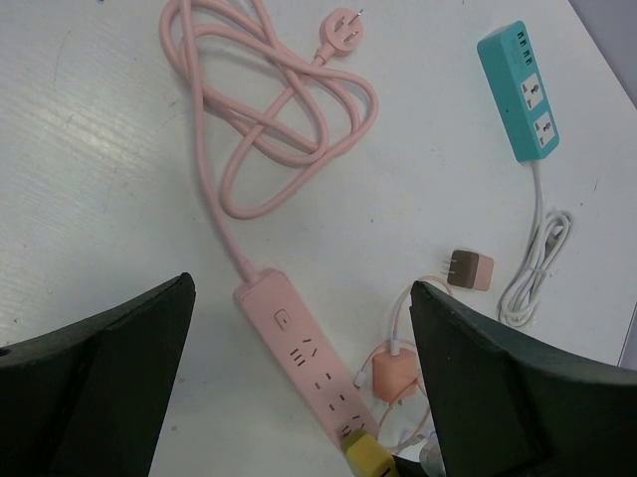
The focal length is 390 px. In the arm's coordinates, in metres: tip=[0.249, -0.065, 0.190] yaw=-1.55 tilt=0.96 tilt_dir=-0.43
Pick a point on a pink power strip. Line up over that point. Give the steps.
Pink power strip: at (273, 305)
Spot straight below the gripper: (189, 252)
Gap right in the image ≈ 0.059 m
Gap up in the image ≈ -0.043 m
Image right, in the arm's axes = (cos(yaw), sin(yaw)) = (cos(-1.55), sin(-1.55)) = (0.021, -1.000)
Image up, in the arm's axes = (-sin(yaw), cos(yaw)) = (1.000, 0.021)
Move = gap right × image right + gap up × image up = 0.059 × (0.021, -1.000) + (-0.043) × (1.000, 0.021) = (-0.042, -0.060) m
New position = tip + move = (0.249, -0.065) + (-0.042, -0.060) = (0.207, -0.125) m
Distance to move = √((-0.042)² + (-0.060)²) = 0.073 m
Lined up already (within 0.02 m)? 0.073 ≥ 0.02, so no
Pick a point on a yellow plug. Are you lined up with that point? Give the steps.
Yellow plug: at (368, 457)
Spot straight below the gripper: (189, 252)
Gap right in the image ≈ 0.127 m
Gap up in the image ≈ -0.170 m
Image right, in the arm's axes = (cos(yaw), sin(yaw)) = (cos(-1.55), sin(-1.55)) = (0.021, -1.000)
Image up, in the arm's axes = (-sin(yaw), cos(yaw)) = (1.000, 0.021)
Move = gap right × image right + gap up × image up = 0.127 × (0.021, -1.000) + (-0.170) × (1.000, 0.021) = (-0.167, -0.131) m
New position = tip + move = (0.249, -0.065) + (-0.167, -0.131) = (0.082, -0.196) m
Distance to move = √((-0.167)² + (-0.131)²) = 0.212 m
Lined up (within 0.02 m)? 0.212 ≥ 0.02, so no
